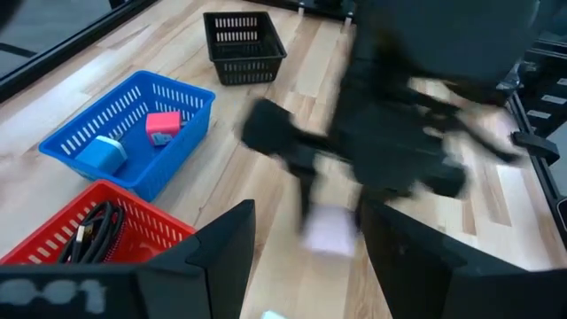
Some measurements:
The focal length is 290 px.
Question: What about the pink cube at pixel <163, 127>, within 20 cm of the jaw tips? Return a boolean.
Answer: False

Question: how much to nudge the hand left or right for the blue basket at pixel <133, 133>
I need it in cm.
Answer: Roughly 20.9 cm left.

Question: In this image, is the blue cube at pixel <101, 152> less than 50 cm from the tips of the fingers? Return a boolean.
Answer: True

Question: The blue basket: still ahead of the fingertips after they advance 10 cm in the direction they face? Return a boolean.
Answer: True

